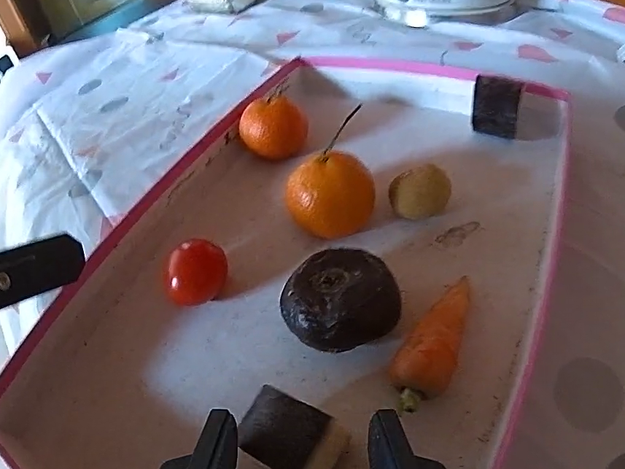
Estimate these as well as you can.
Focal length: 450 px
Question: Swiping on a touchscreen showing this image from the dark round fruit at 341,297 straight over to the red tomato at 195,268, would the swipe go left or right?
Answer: left

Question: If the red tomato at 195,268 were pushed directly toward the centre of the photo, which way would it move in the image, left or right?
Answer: right

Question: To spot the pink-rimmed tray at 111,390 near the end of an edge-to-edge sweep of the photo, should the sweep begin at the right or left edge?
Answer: right

